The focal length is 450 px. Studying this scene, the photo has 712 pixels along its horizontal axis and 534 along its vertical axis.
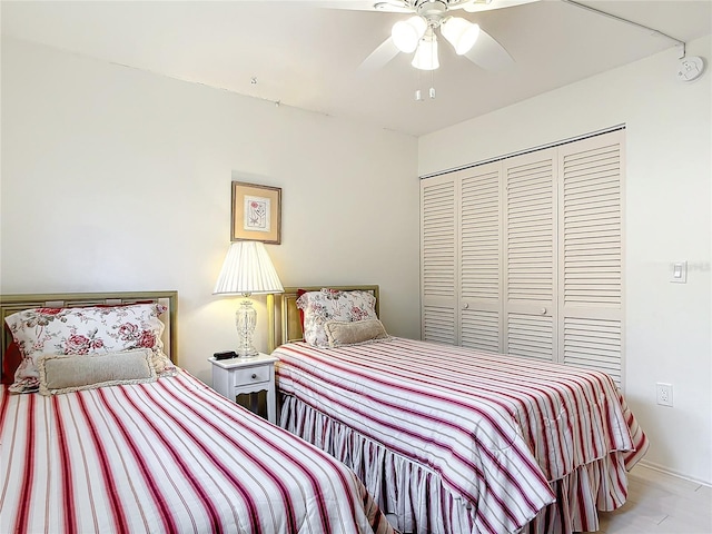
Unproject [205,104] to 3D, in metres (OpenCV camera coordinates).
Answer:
(-1.00, -1.08, 3.02)

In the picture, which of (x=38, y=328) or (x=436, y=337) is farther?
(x=436, y=337)

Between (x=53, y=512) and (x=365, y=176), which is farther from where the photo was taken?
(x=365, y=176)

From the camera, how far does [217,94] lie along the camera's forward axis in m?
3.07

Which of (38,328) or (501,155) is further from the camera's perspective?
(501,155)

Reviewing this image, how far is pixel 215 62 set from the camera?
2691 mm

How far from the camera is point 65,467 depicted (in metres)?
1.24

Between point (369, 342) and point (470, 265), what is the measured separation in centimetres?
116

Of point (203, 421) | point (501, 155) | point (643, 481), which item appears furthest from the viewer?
point (501, 155)

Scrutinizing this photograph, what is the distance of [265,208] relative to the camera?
3.26m

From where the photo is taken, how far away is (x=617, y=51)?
8.59 ft

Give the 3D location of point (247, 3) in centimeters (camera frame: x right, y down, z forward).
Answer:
(-50, -122, 211)

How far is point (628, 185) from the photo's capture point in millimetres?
2797

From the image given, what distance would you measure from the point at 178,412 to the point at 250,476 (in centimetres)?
68

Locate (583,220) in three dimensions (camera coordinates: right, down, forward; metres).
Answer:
(1.52, -0.31, 3.03)

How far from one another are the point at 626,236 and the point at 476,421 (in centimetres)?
177

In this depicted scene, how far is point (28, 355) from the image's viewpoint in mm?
2080

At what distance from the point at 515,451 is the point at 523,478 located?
96mm

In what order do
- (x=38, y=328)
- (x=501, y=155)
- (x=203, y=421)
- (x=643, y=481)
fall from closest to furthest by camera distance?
(x=203, y=421), (x=38, y=328), (x=643, y=481), (x=501, y=155)

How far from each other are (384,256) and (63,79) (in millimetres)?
2551

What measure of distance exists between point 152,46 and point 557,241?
9.21ft

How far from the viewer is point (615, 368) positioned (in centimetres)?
285

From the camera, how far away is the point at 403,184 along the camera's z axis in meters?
4.11
